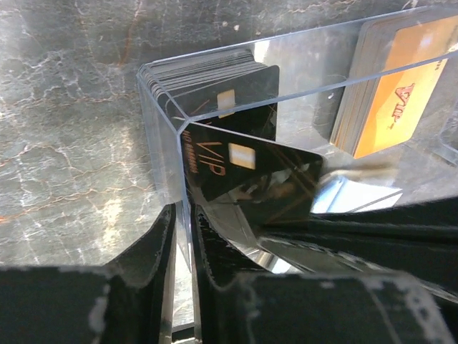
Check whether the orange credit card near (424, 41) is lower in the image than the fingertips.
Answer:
No
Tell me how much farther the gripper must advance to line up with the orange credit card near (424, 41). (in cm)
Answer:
Around 9.0 cm
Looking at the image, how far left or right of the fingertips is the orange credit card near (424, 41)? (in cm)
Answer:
13.9 cm to the right
